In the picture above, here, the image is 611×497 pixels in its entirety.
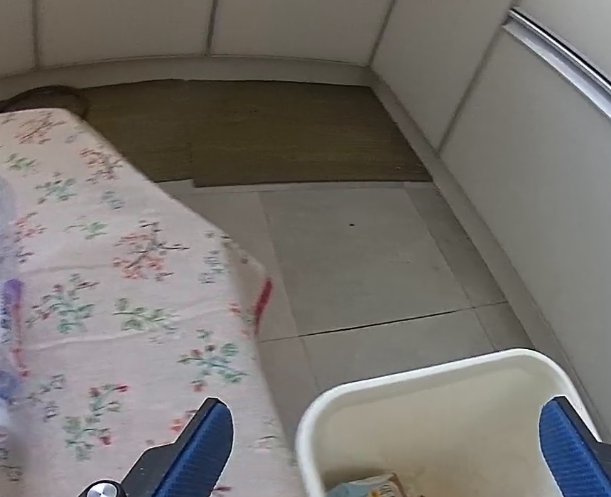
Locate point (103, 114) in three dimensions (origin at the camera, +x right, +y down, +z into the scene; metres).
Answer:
(-0.442, -0.288, 0.842)

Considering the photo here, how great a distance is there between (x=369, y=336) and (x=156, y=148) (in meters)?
0.53

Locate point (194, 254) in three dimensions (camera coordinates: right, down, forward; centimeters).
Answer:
(-8.2, 0.4, 31.5)

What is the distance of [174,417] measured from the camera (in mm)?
231

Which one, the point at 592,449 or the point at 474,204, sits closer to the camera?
the point at 592,449

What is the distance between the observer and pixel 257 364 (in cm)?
27.3

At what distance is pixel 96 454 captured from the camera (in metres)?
0.20

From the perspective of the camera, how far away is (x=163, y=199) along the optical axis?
1.128 ft

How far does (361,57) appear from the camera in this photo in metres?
1.01

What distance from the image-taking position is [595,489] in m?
0.06

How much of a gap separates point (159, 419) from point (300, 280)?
1.419ft

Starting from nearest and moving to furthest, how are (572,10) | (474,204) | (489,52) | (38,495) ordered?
(38,495)
(572,10)
(489,52)
(474,204)

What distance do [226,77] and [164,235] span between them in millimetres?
776

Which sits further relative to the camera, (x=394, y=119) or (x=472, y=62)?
(x=394, y=119)

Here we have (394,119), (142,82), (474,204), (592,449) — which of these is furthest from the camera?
(394,119)

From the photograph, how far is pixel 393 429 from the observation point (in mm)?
299

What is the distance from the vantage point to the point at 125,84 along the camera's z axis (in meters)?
0.92

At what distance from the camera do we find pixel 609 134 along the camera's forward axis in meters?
0.43

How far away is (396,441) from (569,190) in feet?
1.35

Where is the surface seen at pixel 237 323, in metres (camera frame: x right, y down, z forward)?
(-0.046, 0.048, 0.286)

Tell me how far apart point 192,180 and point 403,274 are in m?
0.40

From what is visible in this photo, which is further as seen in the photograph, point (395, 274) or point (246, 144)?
point (246, 144)

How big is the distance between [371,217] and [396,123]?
0.36 metres
